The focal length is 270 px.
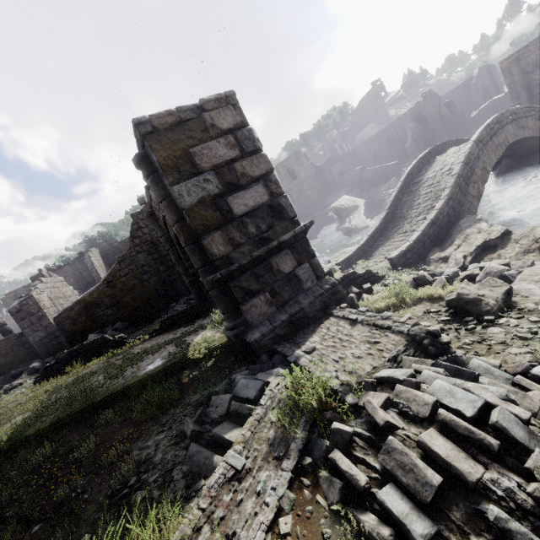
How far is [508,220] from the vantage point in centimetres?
1218

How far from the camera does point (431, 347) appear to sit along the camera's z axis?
4.37 metres

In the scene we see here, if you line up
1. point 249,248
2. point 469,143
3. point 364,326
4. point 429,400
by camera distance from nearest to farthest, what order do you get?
point 429,400
point 364,326
point 249,248
point 469,143

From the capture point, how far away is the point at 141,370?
761 centimetres

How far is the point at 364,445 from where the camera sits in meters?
3.23

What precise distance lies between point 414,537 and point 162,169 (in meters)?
6.86

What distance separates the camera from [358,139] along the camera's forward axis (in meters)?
78.1

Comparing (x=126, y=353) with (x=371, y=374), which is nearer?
(x=371, y=374)

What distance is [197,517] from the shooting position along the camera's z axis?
2.96m

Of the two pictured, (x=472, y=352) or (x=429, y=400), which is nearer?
(x=429, y=400)

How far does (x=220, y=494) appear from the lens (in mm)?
3197

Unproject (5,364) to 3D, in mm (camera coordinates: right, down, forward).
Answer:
(-14006, 5026, 14297)

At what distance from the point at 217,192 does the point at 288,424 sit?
4978mm

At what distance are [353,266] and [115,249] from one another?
3053 centimetres

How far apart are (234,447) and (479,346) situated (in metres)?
4.19

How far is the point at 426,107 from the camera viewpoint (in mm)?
33969

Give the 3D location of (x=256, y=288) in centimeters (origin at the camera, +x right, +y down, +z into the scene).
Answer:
(-33, 47, 672)

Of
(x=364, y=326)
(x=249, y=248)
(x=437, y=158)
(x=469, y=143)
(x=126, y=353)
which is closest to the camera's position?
(x=364, y=326)

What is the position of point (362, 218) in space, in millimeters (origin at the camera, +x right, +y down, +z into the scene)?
(11741, -6487, 34312)

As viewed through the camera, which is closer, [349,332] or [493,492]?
[493,492]

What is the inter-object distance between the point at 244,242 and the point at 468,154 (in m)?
12.8

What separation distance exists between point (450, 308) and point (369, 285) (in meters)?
2.90

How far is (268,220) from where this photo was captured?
6922mm
